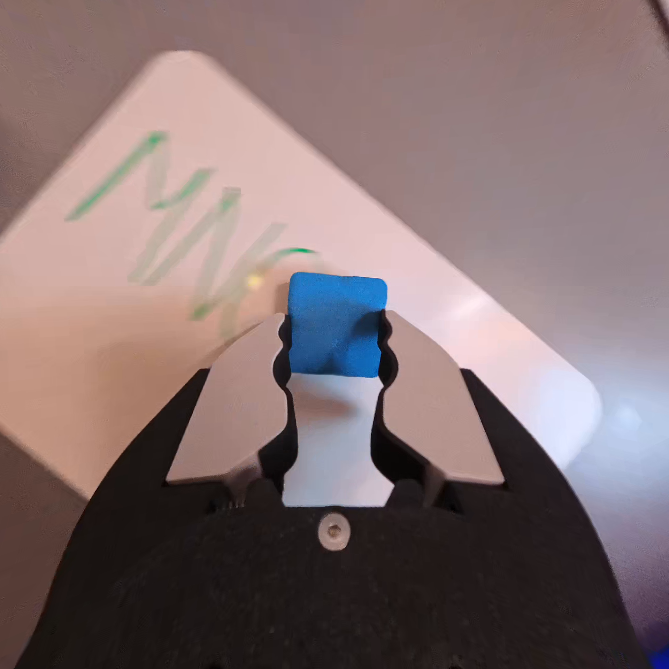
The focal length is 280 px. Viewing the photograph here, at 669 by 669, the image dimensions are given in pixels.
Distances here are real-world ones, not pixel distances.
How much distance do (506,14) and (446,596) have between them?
0.897ft

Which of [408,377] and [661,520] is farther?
[661,520]

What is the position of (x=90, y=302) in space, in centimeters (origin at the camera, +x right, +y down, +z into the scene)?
(-13.5, -1.7, 15.5)

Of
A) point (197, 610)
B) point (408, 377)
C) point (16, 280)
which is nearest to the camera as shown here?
point (197, 610)

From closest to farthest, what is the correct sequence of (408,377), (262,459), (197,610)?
1. (197,610)
2. (262,459)
3. (408,377)

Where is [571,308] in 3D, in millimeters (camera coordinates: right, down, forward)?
(139, -15, 165)

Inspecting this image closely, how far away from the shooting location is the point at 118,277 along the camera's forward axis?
0.512 feet

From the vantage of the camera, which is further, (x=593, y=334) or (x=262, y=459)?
(x=593, y=334)

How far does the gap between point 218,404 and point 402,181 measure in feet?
0.51

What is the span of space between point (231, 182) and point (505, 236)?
0.527 ft

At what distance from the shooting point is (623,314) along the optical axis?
166mm

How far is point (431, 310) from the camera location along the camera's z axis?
0.16 meters

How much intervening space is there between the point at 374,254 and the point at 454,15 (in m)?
0.15

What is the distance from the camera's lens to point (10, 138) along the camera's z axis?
0.511 ft

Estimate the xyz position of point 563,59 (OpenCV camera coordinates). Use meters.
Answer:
(0.136, -0.163, 0.167)

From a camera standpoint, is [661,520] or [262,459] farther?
[661,520]

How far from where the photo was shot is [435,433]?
7.1 cm

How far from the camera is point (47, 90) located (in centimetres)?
15.7

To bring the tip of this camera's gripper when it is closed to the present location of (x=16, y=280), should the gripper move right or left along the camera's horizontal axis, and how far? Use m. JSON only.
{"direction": "left", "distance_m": 0.174}

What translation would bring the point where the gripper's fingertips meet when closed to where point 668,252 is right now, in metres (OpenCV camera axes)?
(0.199, -0.041, 0.023)

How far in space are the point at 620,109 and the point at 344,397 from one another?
9.33 inches

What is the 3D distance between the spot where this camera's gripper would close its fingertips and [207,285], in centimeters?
7.5

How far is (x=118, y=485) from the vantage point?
0.198 ft

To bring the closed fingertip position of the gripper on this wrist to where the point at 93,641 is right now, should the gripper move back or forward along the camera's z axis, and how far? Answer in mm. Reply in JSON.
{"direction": "back", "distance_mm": 106}

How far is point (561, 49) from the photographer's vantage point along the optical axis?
0.17 metres

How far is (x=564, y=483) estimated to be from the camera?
0.06m

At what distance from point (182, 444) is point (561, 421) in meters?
0.20
